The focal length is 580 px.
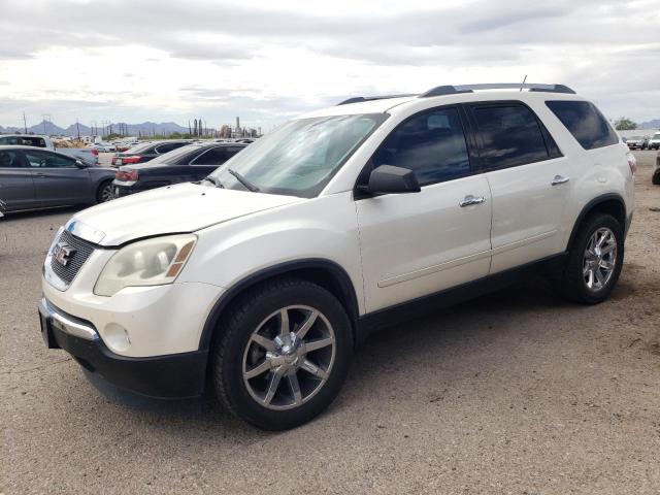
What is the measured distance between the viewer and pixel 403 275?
3.63 m

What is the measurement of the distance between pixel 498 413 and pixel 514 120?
7.51 feet

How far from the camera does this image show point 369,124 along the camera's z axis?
12.4 feet

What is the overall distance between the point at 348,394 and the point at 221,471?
1014mm

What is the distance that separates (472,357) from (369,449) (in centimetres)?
140

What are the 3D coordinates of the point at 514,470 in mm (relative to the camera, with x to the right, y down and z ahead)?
(881, 1069, 2771)

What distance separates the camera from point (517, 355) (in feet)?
13.5

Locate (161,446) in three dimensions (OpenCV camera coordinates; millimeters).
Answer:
(-908, 1069, 3117)

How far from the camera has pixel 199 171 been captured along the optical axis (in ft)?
36.5

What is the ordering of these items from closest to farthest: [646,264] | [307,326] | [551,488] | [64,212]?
[551,488] → [307,326] → [646,264] → [64,212]

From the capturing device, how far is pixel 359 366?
4.04 meters

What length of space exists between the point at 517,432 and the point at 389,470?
772 mm

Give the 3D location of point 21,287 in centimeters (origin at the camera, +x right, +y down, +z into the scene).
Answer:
(-336, 43, 630)

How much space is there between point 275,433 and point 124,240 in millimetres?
1320

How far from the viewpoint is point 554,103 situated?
482cm

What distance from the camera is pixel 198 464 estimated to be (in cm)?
294

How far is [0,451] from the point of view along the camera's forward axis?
307cm

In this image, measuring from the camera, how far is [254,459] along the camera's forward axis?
296cm

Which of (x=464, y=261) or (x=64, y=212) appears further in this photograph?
(x=64, y=212)

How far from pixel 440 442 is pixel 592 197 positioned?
2.78 meters

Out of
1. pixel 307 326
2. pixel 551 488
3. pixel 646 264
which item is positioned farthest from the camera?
pixel 646 264

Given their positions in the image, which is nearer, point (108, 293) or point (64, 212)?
point (108, 293)

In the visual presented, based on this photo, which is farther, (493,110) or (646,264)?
(646,264)
